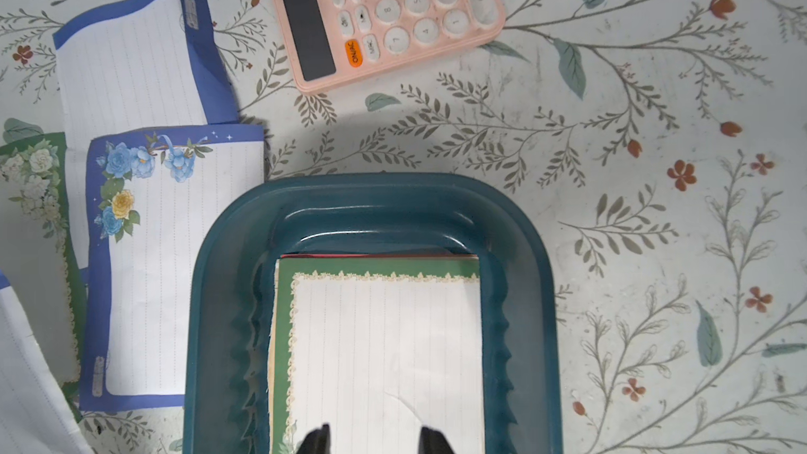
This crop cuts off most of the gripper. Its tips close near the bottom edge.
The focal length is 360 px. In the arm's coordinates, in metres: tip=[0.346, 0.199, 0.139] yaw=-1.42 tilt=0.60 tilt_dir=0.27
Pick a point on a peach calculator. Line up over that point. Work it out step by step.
Peach calculator: at (385, 2)
Spot straight below the gripper: (396, 366)
Offset right in the picture ≈ -0.007 m
Offset up in the picture ≈ 0.212 m
Picture right, in the arm's axes = (cos(yaw), sin(yaw)) = (cos(-1.42), sin(-1.42)) = (0.150, -0.989)
Picture up, in the arm's axes = (-sin(yaw), cos(yaw)) = (0.989, 0.150)
Move = offset right · picture right + offset up · picture up = -0.007 · (0.150, -0.989) + 0.212 · (0.989, 0.150) = (0.209, 0.039) m
Goal = tip + move = (0.346, 0.199) + (0.209, 0.039) = (0.555, 0.238) m
Length of the move = √(0.209² + 0.039²) = 0.213 m
Lined up to begin with (within 0.02 m)? 0.213 ≥ 0.02, so no
